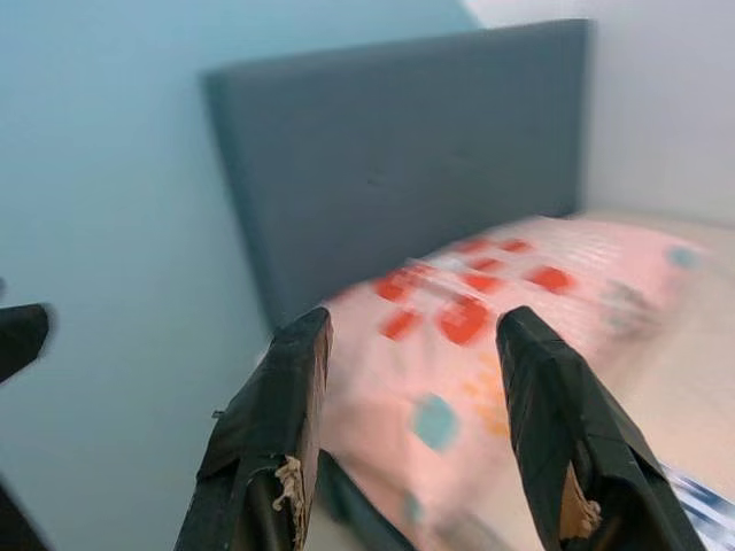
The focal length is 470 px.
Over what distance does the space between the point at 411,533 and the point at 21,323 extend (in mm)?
464

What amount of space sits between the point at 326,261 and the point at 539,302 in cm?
35.2

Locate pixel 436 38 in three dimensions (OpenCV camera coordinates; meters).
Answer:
(0.125, -0.412, 0.818)

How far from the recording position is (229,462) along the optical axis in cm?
6.5

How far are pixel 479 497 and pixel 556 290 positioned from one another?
29.3 cm

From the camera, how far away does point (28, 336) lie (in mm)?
162

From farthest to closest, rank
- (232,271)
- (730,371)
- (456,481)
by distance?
(232,271)
(730,371)
(456,481)

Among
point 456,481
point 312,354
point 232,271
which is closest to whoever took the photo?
point 312,354

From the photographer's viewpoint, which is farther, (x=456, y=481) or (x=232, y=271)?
(x=232, y=271)

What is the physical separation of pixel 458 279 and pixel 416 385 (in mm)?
182

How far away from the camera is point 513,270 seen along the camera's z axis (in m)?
0.698

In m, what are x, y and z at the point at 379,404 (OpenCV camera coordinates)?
(0.016, 0.160, 0.556)

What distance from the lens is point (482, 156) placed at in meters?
0.934

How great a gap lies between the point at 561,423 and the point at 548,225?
0.813 meters

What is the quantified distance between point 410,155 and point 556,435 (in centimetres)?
80.2

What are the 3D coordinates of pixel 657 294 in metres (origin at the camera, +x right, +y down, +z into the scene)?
(0.436, 0.035, 0.692)

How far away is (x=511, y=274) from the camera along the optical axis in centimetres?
68.7

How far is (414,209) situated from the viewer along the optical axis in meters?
0.871

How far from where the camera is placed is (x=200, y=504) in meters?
0.060

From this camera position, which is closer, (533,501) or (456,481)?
(533,501)

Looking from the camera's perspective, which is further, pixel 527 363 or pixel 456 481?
pixel 456 481

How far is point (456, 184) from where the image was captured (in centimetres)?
91.2

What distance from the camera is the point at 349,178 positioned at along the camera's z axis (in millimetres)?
791
